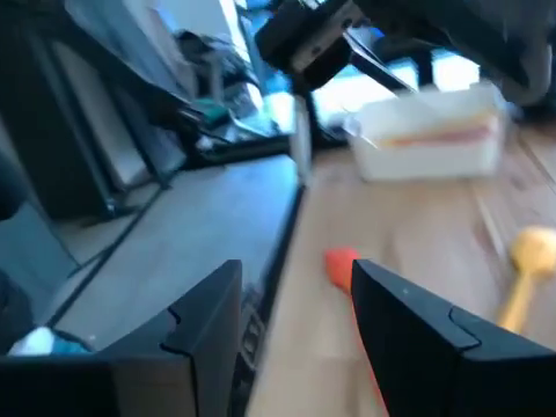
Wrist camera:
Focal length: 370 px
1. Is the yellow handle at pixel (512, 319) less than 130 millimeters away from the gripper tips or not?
No.
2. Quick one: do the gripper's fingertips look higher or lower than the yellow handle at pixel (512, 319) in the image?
Higher.
